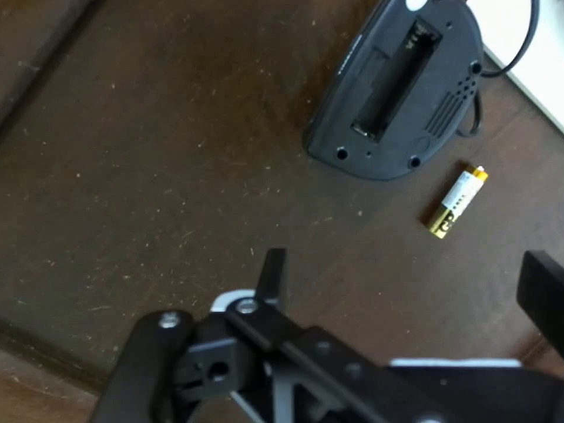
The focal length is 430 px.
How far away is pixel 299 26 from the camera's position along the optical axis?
0.228m

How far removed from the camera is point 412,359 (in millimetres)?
307

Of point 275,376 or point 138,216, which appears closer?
point 275,376

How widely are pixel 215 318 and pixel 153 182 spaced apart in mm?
146

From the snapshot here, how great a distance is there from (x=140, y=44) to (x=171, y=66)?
0.056 ft

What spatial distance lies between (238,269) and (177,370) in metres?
0.175

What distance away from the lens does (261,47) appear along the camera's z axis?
230 mm

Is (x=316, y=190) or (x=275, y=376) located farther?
(x=316, y=190)

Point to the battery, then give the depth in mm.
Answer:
(457, 202), 256 mm

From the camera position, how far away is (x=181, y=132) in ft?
0.788

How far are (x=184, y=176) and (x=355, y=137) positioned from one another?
100 mm

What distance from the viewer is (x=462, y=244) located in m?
0.281

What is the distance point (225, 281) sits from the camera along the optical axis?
27.2 cm

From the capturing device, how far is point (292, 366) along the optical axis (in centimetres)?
8.9

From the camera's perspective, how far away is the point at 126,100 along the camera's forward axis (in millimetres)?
232

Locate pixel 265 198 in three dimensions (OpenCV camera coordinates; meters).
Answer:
(-0.010, -0.008, 0.257)

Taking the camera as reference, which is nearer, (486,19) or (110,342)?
(486,19)

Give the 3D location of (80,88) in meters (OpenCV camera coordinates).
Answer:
(-0.101, -0.062, 0.229)
